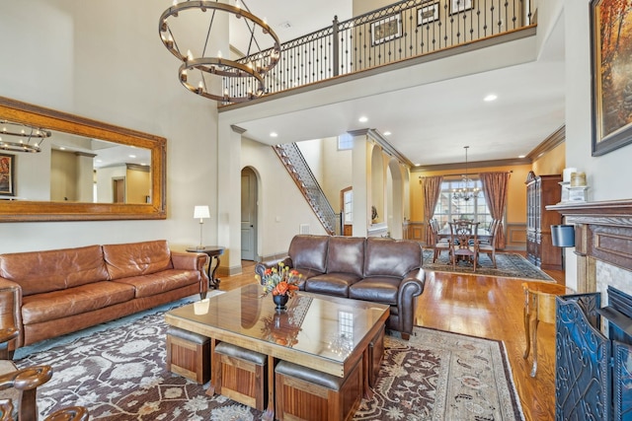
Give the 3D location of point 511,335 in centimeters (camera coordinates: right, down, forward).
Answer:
(200, 129, 286)

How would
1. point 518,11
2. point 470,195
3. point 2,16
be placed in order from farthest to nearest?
1. point 470,195
2. point 518,11
3. point 2,16

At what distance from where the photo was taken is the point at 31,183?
3217 millimetres

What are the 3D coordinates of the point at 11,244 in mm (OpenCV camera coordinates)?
(-3372, 372, 3086)

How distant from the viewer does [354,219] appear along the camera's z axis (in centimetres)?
571

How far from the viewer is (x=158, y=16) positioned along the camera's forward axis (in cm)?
461

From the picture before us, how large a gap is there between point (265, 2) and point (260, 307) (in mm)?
6588

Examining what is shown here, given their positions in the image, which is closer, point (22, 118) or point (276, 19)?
point (22, 118)

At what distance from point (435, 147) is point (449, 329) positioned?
219 inches

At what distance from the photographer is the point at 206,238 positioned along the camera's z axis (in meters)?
5.39

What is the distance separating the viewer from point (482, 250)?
599cm

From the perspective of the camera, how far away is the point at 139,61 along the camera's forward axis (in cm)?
432

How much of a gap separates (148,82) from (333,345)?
4.84 m

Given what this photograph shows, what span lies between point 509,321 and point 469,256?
387 centimetres

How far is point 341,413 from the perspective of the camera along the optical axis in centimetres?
152

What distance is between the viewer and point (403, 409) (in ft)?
5.91

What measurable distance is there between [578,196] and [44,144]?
523 centimetres

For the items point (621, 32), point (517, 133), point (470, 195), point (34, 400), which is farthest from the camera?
point (470, 195)

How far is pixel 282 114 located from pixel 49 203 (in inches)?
136

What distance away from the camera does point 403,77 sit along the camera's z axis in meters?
3.89

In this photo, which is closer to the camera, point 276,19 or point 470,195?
point 276,19

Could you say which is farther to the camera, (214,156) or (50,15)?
(214,156)

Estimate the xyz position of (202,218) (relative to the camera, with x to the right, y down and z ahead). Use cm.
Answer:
(-211, 15, 520)
